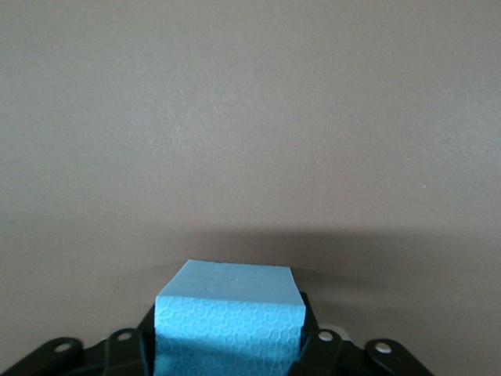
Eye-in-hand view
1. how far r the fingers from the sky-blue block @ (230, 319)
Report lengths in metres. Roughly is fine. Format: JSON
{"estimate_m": 0.04}
